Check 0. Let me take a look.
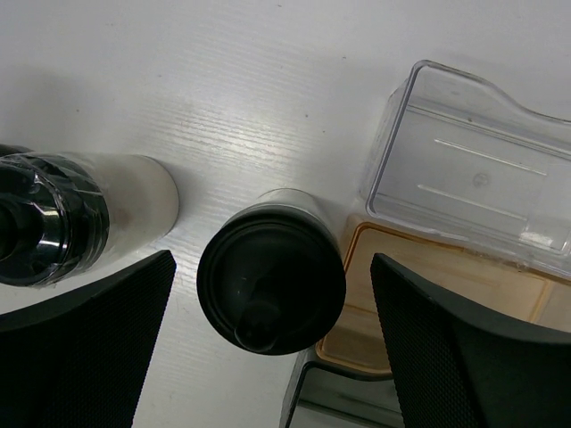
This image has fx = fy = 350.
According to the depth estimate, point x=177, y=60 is 23.4 centimeters from the camera.
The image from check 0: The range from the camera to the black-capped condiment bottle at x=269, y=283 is 12.6 centimeters.
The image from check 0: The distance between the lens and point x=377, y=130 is 23.0 centimeters.
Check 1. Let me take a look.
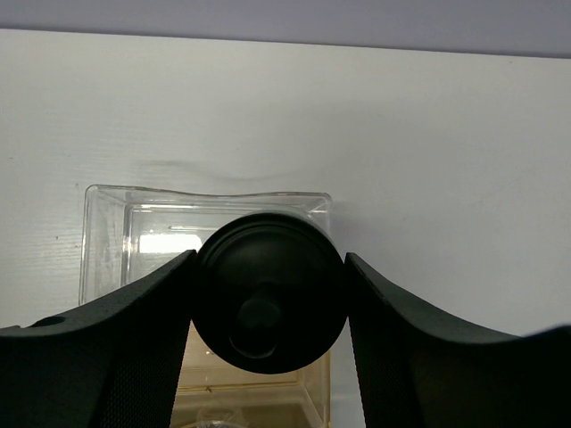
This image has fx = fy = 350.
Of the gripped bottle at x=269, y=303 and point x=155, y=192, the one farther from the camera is point x=155, y=192.
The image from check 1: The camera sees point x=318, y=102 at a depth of 30.6 centimeters.
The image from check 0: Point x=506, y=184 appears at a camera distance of 23.0 centimeters.
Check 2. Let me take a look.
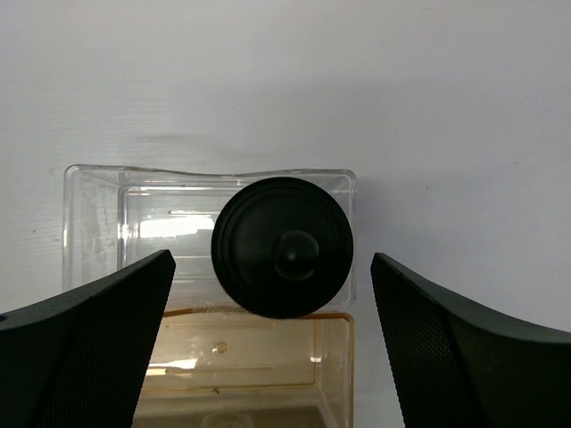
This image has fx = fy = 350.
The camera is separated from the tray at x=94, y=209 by 24.3 centimeters.
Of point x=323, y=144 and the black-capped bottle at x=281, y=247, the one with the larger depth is point x=323, y=144.
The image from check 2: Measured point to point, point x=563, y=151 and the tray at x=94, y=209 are 35.8 centimeters apart.
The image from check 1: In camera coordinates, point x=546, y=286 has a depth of 32.2 centimeters.
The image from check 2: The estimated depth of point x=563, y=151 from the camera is 27.3 centimeters.
